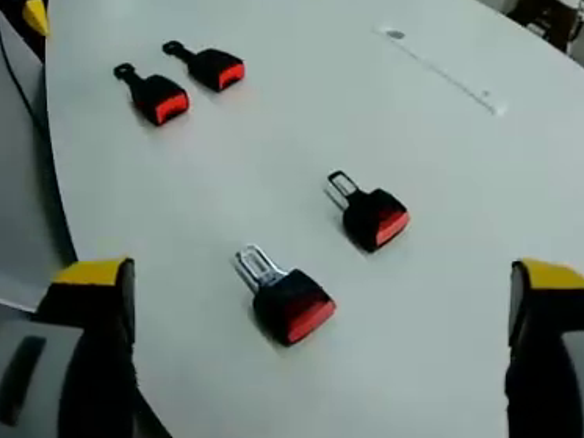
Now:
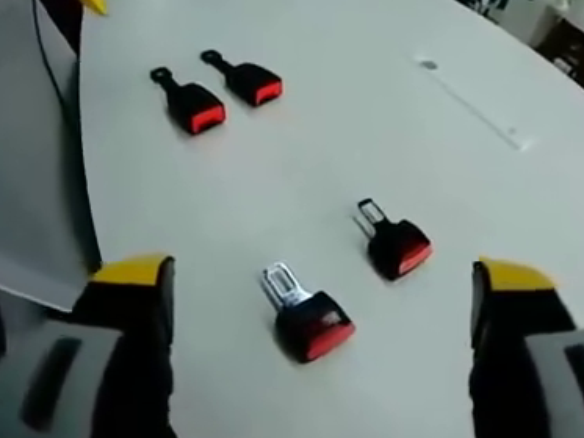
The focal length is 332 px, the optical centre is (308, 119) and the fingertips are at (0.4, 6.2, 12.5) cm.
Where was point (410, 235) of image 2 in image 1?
[386, 204]
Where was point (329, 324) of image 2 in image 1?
[308, 303]
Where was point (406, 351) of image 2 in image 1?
[391, 323]
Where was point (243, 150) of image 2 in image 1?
[210, 136]
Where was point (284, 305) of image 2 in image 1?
[260, 286]
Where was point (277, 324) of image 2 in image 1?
[255, 307]
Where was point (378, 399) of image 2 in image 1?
[367, 376]
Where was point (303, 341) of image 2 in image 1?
[283, 322]
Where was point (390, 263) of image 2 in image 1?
[367, 234]
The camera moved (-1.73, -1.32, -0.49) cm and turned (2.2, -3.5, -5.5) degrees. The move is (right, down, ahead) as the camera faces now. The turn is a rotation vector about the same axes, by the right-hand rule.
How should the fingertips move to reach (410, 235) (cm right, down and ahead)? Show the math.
Same point in image 1: (386, 204)
Lens distortion: too large to triangulate
Depth ≈ 28.2 cm
Right of the camera ≈ 9.4 cm
Down from the camera ≈ 10.7 cm
Offset = (right, down, depth) - fingertips = (9.4, 10.7, 28.2) - (0.4, 6.2, 12.5) = (9.0, 4.5, 15.7) cm
Between the fingers? no
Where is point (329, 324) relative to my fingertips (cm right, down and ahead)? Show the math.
Same point in image 1: (308, 303)
Lens distortion: too large to triangulate
Depth ≈ 20.9 cm
Right of the camera ≈ 1.5 cm
Down from the camera ≈ 15.1 cm
Offset = (right, down, depth) - fingertips = (1.5, 15.1, 20.9) - (0.4, 6.2, 12.5) = (1.1, 8.9, 8.4) cm
Between the fingers? no
